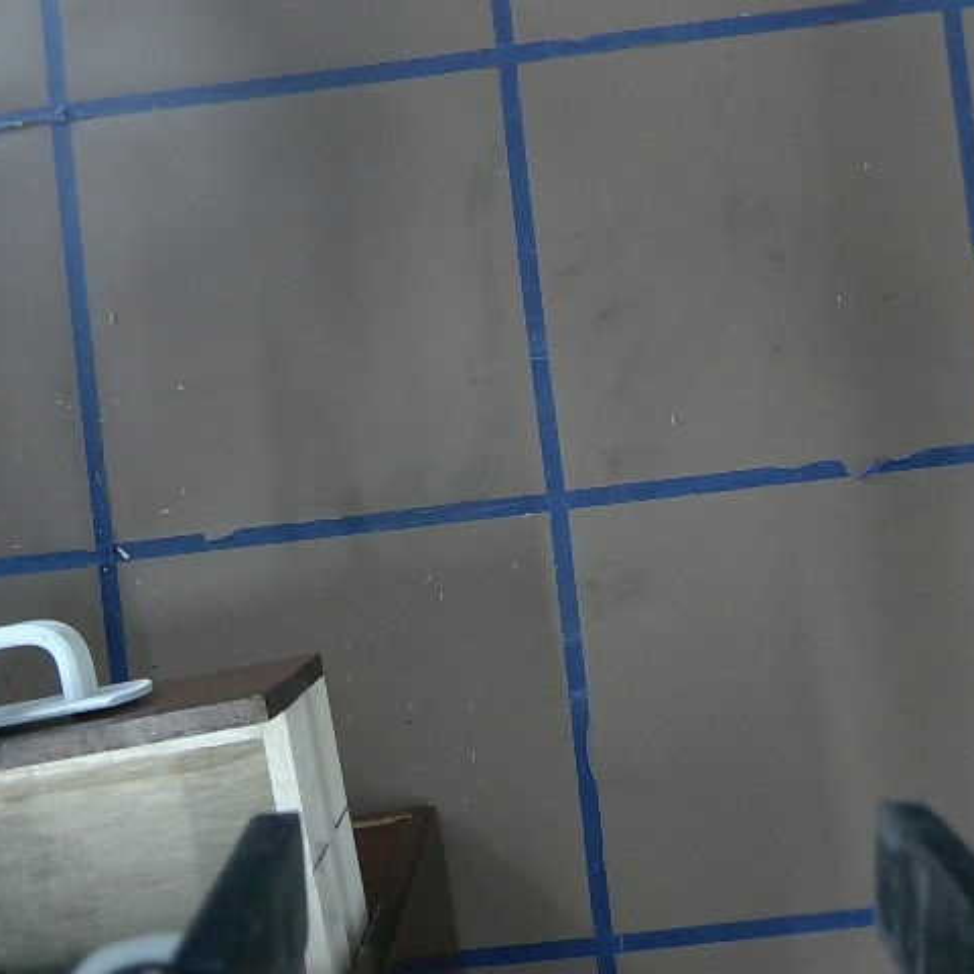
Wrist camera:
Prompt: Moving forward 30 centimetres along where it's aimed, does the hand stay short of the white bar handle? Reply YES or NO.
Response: NO

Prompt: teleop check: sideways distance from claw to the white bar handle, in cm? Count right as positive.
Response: -20.5

